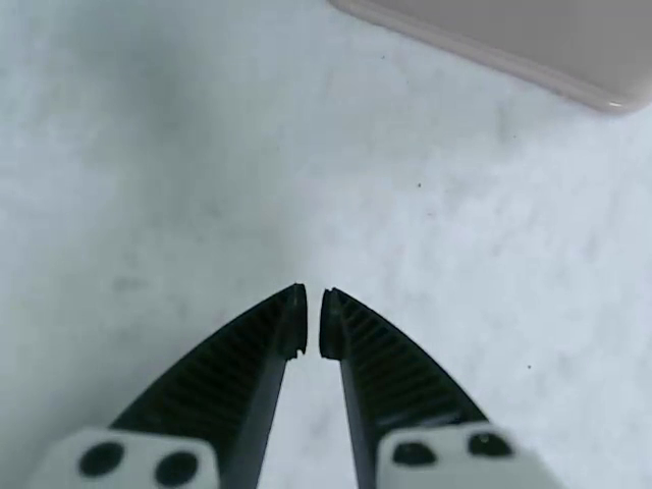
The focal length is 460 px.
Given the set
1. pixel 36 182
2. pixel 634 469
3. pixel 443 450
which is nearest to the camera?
pixel 443 450

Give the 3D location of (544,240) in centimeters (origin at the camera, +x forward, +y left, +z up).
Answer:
(17.6, -8.5, -0.1)

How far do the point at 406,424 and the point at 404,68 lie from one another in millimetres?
150

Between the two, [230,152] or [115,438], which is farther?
[230,152]

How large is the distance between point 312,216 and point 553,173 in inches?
3.74

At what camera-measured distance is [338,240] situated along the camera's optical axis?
18.0 cm

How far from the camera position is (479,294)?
0.174 meters

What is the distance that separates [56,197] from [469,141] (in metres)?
0.167

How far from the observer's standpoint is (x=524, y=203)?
7.04 inches

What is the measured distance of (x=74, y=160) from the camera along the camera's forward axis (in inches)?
7.48

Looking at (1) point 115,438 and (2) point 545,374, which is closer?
(1) point 115,438

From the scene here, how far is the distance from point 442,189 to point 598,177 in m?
0.060

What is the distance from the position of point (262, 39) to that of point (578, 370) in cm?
17.9

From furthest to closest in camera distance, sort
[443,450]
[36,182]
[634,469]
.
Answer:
[36,182] > [634,469] > [443,450]

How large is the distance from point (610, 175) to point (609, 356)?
0.223 feet

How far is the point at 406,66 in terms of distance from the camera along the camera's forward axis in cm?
19.1

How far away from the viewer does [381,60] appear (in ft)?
0.629

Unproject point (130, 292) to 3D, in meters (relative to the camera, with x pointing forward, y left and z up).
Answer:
(0.179, 0.073, -0.021)

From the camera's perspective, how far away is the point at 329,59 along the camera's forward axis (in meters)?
0.193

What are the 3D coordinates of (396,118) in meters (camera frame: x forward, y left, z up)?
(0.187, -0.031, 0.048)

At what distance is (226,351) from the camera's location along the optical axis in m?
0.105

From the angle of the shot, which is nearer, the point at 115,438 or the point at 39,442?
the point at 115,438

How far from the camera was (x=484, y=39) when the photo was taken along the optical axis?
180mm
